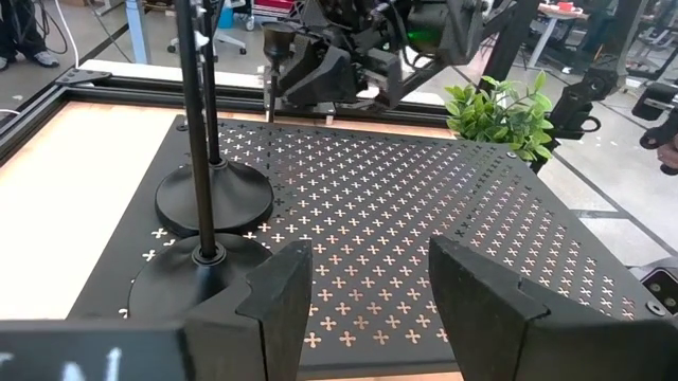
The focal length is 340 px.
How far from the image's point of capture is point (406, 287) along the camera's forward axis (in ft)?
0.612

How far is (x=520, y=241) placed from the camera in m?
0.234

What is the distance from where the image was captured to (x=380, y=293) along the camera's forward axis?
181 millimetres

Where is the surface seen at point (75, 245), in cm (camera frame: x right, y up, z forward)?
(-24.9, -4.8, 31.8)

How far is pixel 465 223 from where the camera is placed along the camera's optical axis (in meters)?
0.239

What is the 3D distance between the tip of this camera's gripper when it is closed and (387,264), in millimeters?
92

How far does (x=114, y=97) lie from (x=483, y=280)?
629mm

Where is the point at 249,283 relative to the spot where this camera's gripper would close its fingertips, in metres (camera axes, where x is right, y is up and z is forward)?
(-0.030, 0.000, -0.037)

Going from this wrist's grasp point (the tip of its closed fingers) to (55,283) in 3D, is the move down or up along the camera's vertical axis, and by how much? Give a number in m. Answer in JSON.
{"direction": "down", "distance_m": 0.056}

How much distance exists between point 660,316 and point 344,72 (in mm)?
314

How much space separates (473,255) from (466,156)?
0.239 metres

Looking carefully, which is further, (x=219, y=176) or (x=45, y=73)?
(x=45, y=73)

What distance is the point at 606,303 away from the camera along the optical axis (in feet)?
0.665

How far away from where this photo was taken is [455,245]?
0.098 m

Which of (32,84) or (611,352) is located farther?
(32,84)

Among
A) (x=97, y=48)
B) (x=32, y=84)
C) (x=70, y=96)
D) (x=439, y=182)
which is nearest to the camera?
(x=439, y=182)

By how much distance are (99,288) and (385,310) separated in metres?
0.134

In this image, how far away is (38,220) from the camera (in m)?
0.331

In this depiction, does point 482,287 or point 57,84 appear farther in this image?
point 57,84

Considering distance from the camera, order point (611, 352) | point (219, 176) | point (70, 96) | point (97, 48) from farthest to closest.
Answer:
point (97, 48) > point (70, 96) > point (219, 176) > point (611, 352)

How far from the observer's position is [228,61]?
2766 millimetres

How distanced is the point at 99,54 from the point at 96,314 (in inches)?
116.08

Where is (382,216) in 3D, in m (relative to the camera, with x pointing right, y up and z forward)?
(0.027, -0.015, 0.229)

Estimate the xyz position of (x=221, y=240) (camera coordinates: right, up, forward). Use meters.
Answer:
(-0.060, -0.023, 0.171)

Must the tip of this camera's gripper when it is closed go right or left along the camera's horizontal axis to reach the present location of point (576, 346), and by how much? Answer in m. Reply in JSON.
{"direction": "right", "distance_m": 0.024}

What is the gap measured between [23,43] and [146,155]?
8.792 ft

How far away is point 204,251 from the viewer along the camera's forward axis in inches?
5.51
